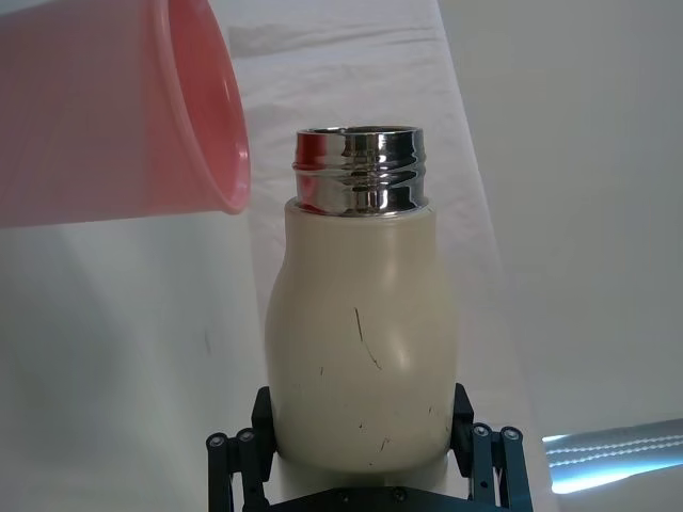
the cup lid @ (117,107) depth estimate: 9 centimeters
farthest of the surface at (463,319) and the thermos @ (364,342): The surface at (463,319)
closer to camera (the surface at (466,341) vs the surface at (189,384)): The surface at (189,384)
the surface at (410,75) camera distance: 59 centimeters
